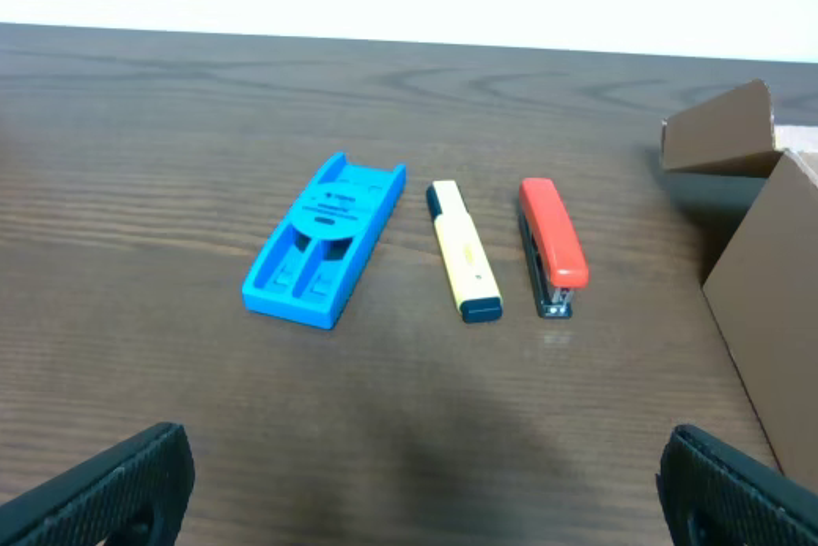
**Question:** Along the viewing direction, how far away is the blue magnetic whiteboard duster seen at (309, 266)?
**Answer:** The depth is 11.4 inches.

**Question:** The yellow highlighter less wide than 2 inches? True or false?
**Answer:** True.

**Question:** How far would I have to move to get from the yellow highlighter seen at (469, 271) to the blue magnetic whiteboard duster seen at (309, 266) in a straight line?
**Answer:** About 3.6 inches apart.

